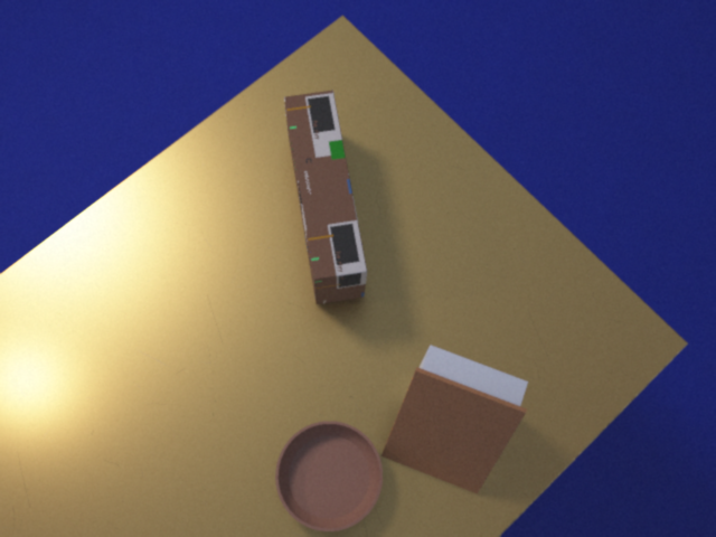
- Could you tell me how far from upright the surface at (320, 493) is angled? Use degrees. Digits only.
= 90
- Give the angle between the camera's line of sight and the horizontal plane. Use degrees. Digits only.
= 72
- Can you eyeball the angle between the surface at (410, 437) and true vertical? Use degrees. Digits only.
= 28
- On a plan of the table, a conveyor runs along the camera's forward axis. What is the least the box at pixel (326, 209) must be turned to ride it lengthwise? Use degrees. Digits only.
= 15
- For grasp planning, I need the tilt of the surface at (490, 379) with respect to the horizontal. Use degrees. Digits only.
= 0
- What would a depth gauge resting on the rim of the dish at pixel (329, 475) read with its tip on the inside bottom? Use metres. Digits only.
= 0.026
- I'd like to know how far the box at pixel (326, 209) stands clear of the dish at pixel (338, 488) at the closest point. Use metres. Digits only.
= 0.159
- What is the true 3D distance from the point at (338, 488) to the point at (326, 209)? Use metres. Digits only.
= 0.346
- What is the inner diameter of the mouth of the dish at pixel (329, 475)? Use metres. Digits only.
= 0.124
